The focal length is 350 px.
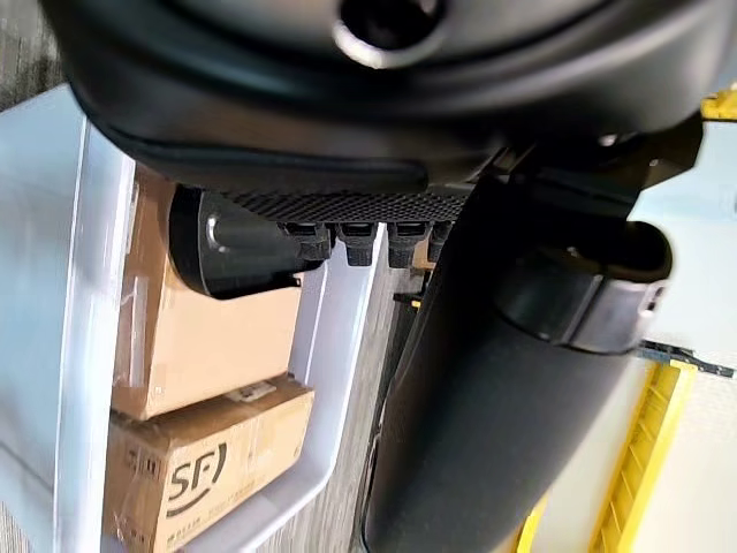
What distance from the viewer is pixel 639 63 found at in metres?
0.039

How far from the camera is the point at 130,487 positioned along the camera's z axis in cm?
36.7

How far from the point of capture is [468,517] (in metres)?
0.068

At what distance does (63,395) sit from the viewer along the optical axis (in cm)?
24.4

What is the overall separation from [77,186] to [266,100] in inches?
10.20

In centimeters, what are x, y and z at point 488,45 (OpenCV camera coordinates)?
(1.2, -2.8, 4.0)

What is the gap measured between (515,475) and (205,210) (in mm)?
338

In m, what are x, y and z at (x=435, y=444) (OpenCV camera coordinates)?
(0.009, 0.027, 0.062)

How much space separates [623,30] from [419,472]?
0.230 feet

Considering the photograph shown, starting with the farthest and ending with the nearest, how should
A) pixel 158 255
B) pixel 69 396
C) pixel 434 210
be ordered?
1. pixel 158 255
2. pixel 69 396
3. pixel 434 210

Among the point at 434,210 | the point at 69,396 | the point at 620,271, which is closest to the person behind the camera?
the point at 620,271

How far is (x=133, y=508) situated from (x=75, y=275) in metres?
0.284

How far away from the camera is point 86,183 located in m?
0.222

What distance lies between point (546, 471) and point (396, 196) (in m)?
0.062

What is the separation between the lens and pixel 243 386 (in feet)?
1.577

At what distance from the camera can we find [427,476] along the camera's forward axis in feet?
0.214

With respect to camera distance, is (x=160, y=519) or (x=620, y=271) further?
(x=160, y=519)

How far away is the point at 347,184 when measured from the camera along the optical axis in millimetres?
60

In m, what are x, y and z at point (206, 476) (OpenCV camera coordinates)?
(-0.207, 0.214, 0.408)

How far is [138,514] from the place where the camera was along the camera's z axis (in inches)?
14.49

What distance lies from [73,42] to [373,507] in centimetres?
9.4

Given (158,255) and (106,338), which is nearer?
(106,338)

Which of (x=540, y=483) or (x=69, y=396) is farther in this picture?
(x=69, y=396)
